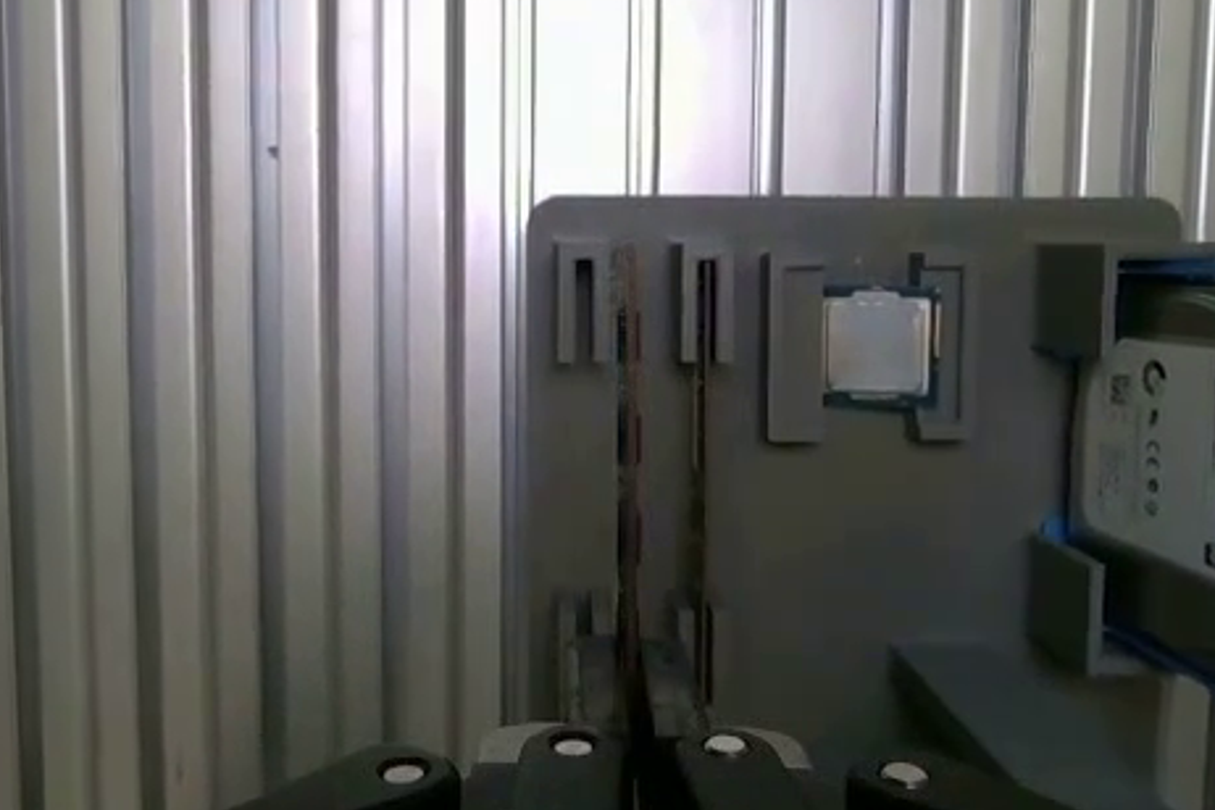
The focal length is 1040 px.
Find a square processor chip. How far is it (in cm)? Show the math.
Pixel: (882, 345)
Opposite edges: (878, 290), (878, 401)
Apparent size = 401 - 290 = 111 px
Real size ~ 3.4 cm
Distance from the camera = focal length * real size / apparent size = 1040 * 3.4 / 111 = 31.9 cm
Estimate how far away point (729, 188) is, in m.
0.324
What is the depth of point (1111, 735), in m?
0.337
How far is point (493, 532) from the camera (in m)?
0.331
